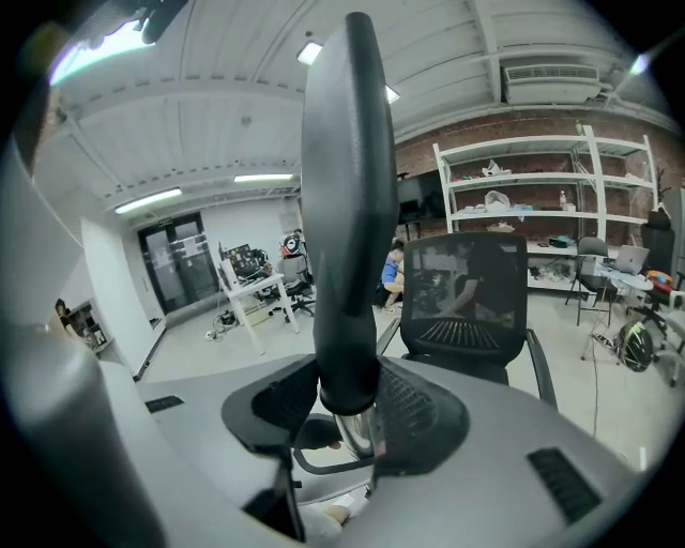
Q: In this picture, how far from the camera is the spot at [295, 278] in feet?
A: Approximately 7.9 feet
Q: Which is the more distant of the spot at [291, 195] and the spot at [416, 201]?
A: The spot at [291, 195]
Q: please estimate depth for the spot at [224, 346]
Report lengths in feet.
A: Approximately 6.5 feet
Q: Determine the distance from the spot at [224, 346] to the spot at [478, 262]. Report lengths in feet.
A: Approximately 9.7 feet
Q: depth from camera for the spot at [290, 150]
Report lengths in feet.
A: Approximately 9.2 feet
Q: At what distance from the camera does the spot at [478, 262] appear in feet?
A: Approximately 1.7 feet
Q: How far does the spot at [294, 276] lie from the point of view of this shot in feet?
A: Approximately 7.9 feet
